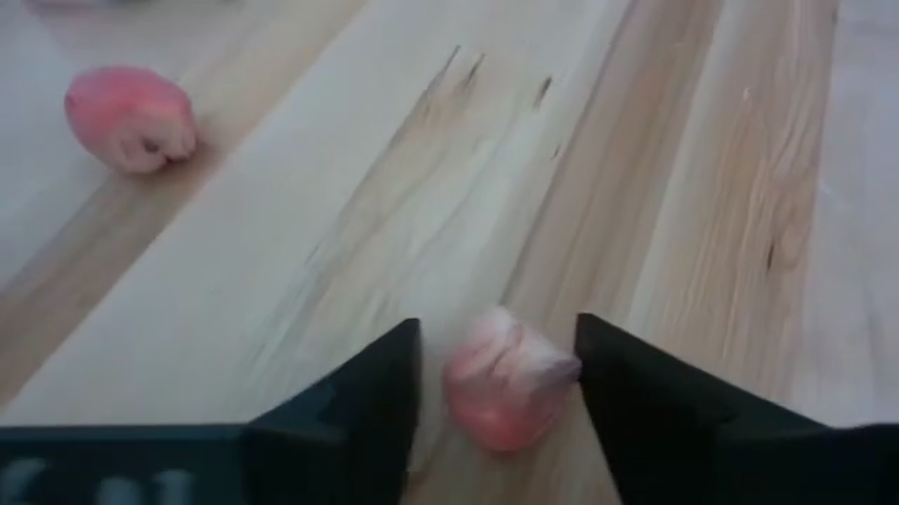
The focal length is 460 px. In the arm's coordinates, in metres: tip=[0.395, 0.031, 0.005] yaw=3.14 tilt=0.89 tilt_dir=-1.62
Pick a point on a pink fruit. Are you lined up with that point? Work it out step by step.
Pink fruit: pixel (500, 378)
Where the gripper would land, going straight down: (496, 336)
Offset right in the picture ≈ -0.001 m
Offset up in the picture ≈ -0.013 m
Picture right, in the arm's axes = (cos(yaw), sin(yaw)) = (cos(3.14), sin(3.14)) = (-1.000, 0.002)
Picture up, in the arm's axes = (-sin(yaw), cos(yaw)) = (-0.002, -1.000)
Move = offset right × picture right + offset up × picture up = -0.001 × (-1.000, 0.002) + (-0.013) × (-0.002, -1.000) = (0.001, 0.013) m
New position = tip + move = (0.395, 0.031) + (0.001, 0.013) = (0.396, 0.044) m
Distance to move = √(0.001² + 0.013²) = 0.013 m
Lined up (within 0.02 m)? 0.013 < 0.02, so yes
